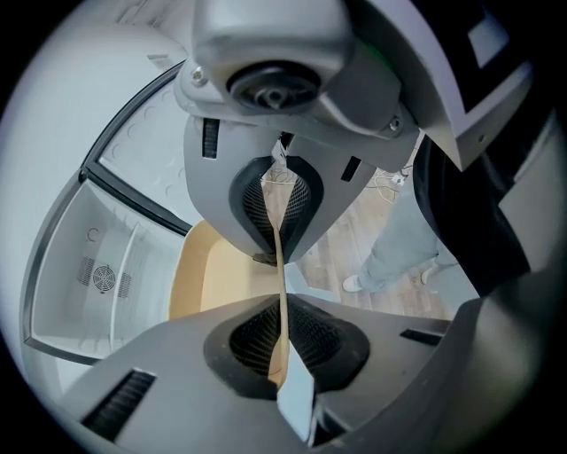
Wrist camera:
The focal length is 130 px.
> I need the actual distance from point [352, 244] to point [385, 206], not the on-screen one. Measure in cm. Leave out the unit.
45.6
> I need the actual distance from point [326, 238] to point [306, 239], not the on-screen one. Measure in cm. Leave out the unit.
105.2
> I need the actual distance from point [338, 259] to point [385, 165], not the on-screen one. Measure in cm. Leave out the unit.
103.1
> Can you tell how far point [303, 249] is from the camera (cm)? Leave out the unit.
11.8
> Range to point [306, 239] (cm)? Leave out the unit.
11.2
